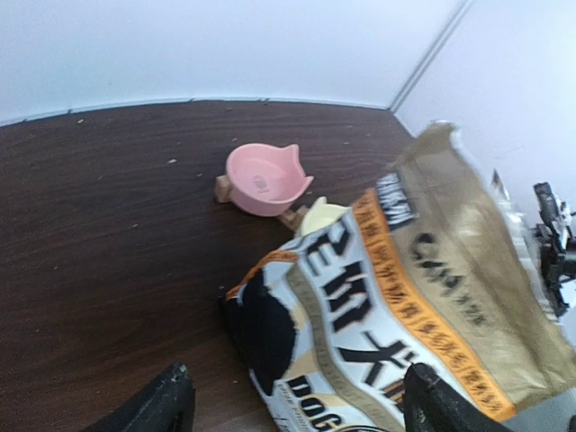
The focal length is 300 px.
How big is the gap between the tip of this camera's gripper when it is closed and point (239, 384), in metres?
0.281

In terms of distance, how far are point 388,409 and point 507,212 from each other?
0.141m

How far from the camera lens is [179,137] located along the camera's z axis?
516 millimetres

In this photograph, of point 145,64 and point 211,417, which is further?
point 145,64

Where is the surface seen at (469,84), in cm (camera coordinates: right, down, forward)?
(52.5, -42.5, 74.7)

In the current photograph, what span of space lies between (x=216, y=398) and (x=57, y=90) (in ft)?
1.969

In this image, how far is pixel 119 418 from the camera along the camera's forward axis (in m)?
0.056

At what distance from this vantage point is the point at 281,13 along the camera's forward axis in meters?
0.535

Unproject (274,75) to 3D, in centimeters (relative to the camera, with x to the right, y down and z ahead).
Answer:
(-5.1, -36.2, 67.2)

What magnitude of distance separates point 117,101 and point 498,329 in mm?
689

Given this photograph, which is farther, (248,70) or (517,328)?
(248,70)

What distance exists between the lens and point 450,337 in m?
0.150

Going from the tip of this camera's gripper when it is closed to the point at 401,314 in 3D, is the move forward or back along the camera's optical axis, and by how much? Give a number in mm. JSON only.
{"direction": "forward", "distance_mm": 67}

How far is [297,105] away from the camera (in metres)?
0.731

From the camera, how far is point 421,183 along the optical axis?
0.162 m

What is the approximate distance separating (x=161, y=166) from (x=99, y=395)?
1.174 feet

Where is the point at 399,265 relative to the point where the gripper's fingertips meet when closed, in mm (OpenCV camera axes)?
(57, -30, 70)

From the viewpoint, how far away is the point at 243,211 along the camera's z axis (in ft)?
1.561

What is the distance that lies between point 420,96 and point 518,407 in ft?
3.204

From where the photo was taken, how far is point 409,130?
35.95 inches

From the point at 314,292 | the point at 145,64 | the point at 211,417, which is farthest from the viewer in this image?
the point at 145,64

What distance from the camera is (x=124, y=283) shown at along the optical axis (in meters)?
0.339

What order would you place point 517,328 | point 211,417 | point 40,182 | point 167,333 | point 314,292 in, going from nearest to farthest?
point 517,328, point 314,292, point 211,417, point 167,333, point 40,182

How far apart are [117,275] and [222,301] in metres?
0.143

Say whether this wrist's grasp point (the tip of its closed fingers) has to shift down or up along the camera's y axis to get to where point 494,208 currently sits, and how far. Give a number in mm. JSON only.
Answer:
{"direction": "up", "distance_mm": 61}

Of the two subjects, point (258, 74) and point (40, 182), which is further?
point (258, 74)

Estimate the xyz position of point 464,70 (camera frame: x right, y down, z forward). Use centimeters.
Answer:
(51.7, -47.1, 74.6)
